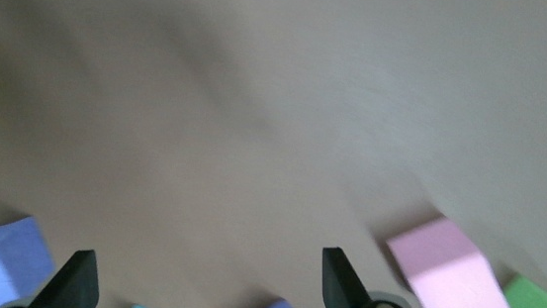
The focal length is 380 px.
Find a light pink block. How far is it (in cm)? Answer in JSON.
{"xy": [447, 272], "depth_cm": 30.2}
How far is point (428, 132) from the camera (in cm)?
34.0
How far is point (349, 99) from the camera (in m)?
0.34
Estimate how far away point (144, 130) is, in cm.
36.1
